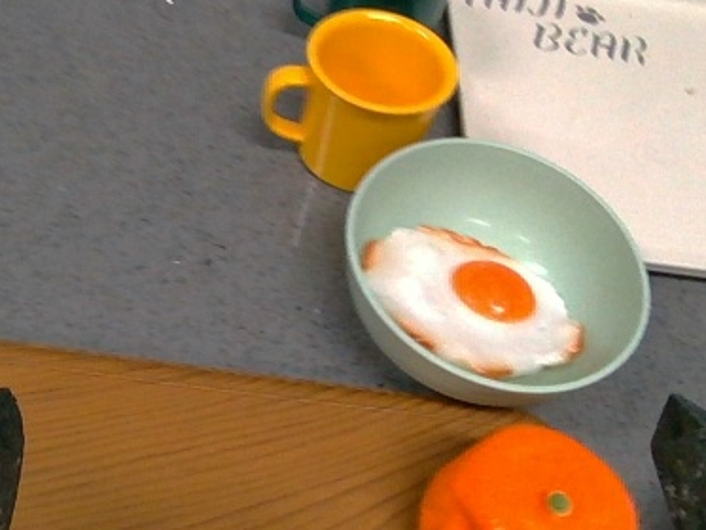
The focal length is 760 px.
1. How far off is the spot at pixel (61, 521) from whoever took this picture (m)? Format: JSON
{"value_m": 0.272}
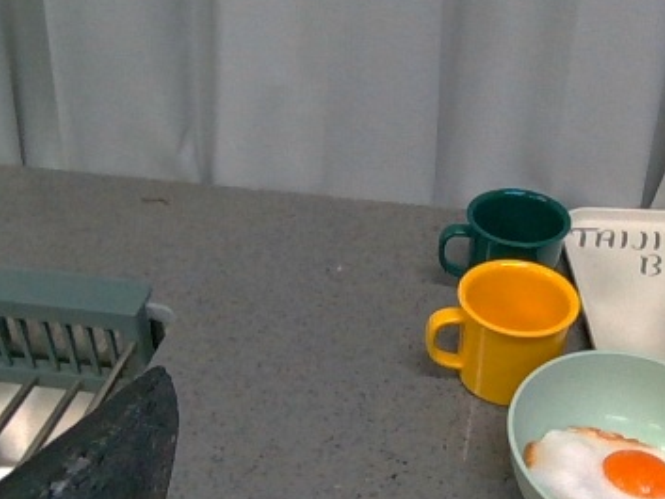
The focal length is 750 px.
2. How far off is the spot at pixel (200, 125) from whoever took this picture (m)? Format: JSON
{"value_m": 0.715}
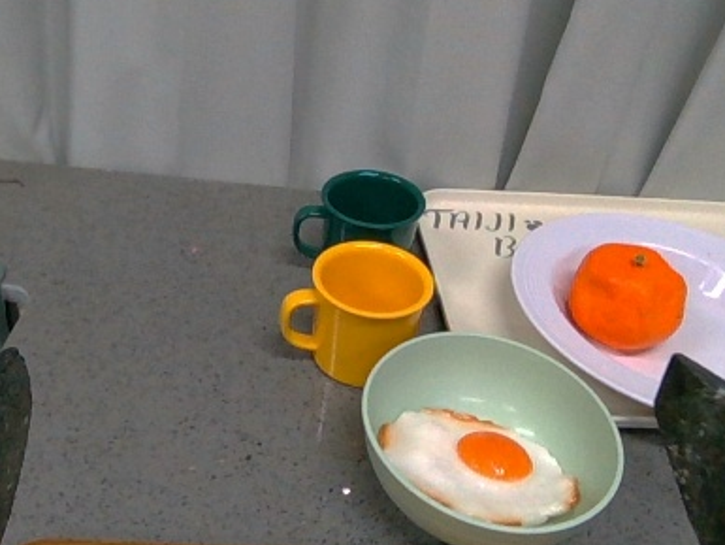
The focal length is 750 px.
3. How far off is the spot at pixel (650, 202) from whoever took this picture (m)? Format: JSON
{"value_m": 0.715}
